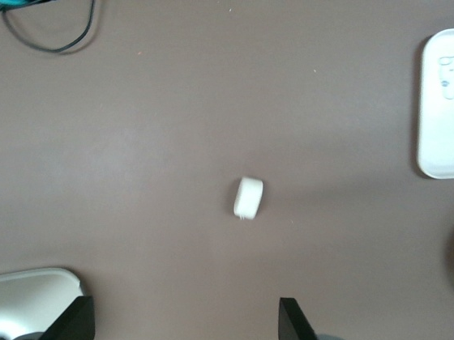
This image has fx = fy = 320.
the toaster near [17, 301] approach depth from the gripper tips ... 0.268 m
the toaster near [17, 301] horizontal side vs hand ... left
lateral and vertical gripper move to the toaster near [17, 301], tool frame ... 0.257 m to the left, 0.109 m down
